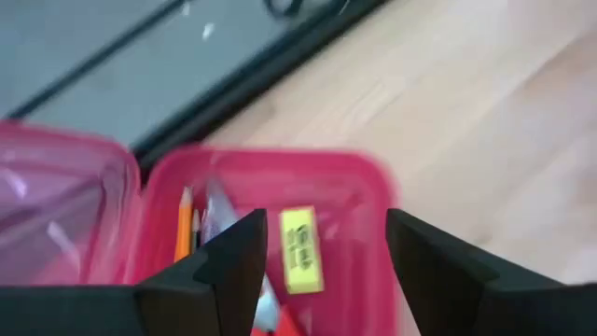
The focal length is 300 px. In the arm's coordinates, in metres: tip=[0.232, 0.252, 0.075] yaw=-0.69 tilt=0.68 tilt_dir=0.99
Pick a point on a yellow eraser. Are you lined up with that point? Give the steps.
Yellow eraser: pixel (303, 276)
Spot straight below the gripper: (329, 245)
Offset right in the image ≈ -0.015 m
Offset up in the image ≈ -0.019 m
Image right, in the arm's axes = (cos(yaw), sin(yaw)) = (cos(-0.69), sin(-0.69)) = (0.771, -0.637)
Image up, in the arm's axes = (-sin(yaw), cos(yaw)) = (0.637, 0.771)
Move = offset right × image right + offset up × image up = -0.015 × (0.771, -0.637) + (-0.019) × (0.637, 0.771) = (-0.024, -0.005) m
Goal = tip + move = (0.232, 0.252) + (-0.024, -0.005) = (0.208, 0.247) m
Length of the move = √((-0.024)² + (-0.005)²) = 0.025 m
Lined up (within 0.02 m)? 0.025 ≥ 0.02, so no
